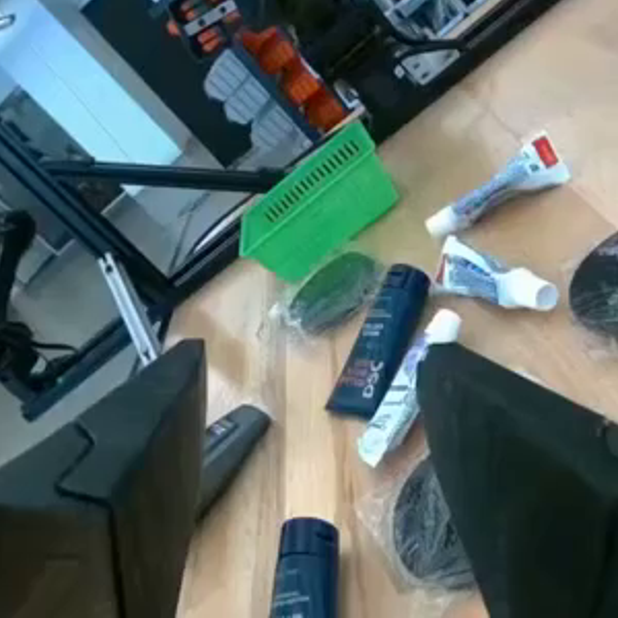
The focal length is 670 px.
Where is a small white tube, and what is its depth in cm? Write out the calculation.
Location: (534, 172)
Endpoints: (428, 231), (555, 155)
Span in pixels = sqrt((555 - 428)^2 + (231 - 155)^2) = 148 px
Physical span ≈ 9.7 cm
Depth = focal length * physical span / span in pixels = 670 * 9.7 / 148 = 43.9 cm
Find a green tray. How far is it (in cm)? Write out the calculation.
Location: (332, 196)
Endpoints: (258, 260), (377, 158)
Span in pixels = sqrt((377 - 258)^2 + (260 - 158)^2) = 157 px
Physical span ≈ 13.6 cm
Depth = focal length * physical span / span in pixels = 670 * 13.6 / 157 = 58.0 cm
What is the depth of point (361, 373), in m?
0.407
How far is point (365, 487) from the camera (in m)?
0.350
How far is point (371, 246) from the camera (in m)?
0.560
